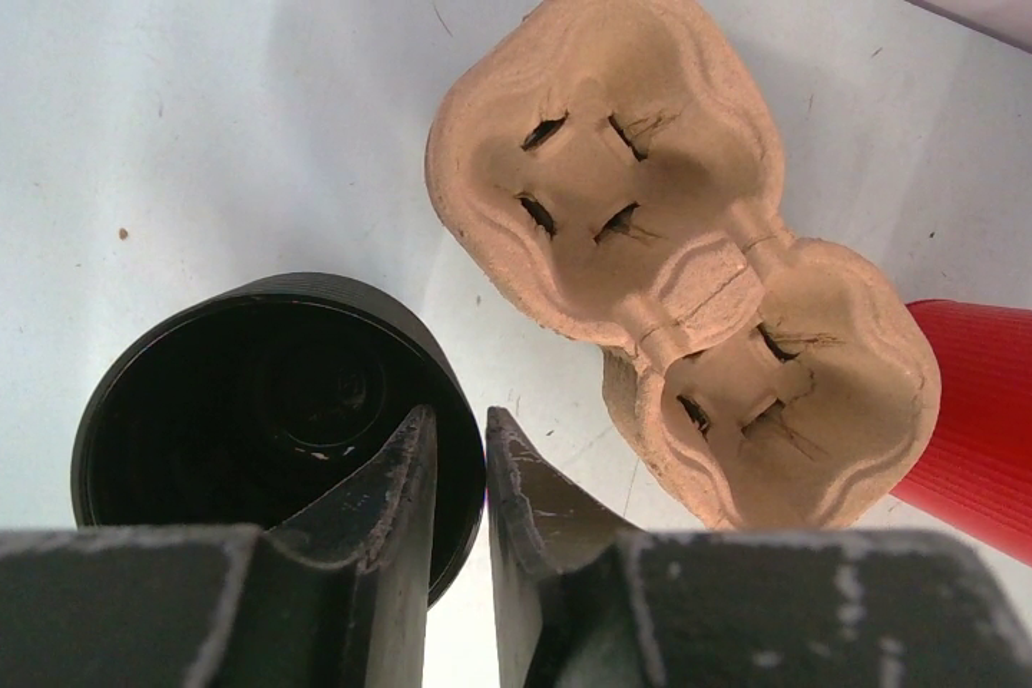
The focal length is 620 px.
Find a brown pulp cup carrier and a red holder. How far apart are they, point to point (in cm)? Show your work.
Brown pulp cup carrier: at (672, 258), depth ≈ 20.9 cm
Red holder: at (996, 416), depth ≈ 24.1 cm
Gap across the image ≈ 15.1 cm
Depth gap = 24.1 − 20.9 = 3.2 cm
Distance = √(gap across the image² + depth gap²) = √(15.1² + 3.2²) = 15.4 cm
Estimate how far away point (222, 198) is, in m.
0.257
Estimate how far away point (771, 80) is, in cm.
28.3
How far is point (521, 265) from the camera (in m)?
0.202
